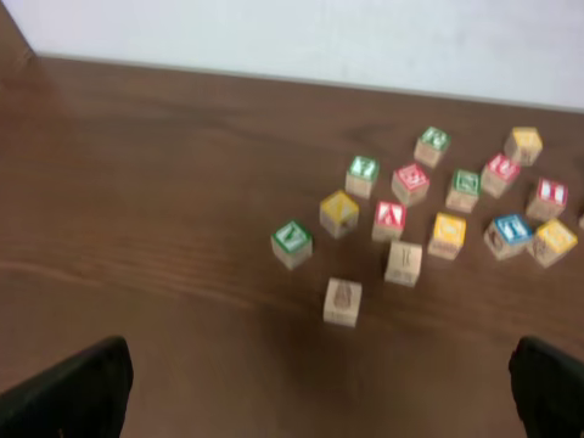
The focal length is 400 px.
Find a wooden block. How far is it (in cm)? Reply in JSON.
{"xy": [507, 235], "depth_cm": 39.5}
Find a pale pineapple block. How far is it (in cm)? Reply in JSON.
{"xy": [445, 243], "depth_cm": 39.5}
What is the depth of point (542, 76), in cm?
52.1
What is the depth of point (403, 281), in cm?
39.3
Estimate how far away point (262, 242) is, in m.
0.42
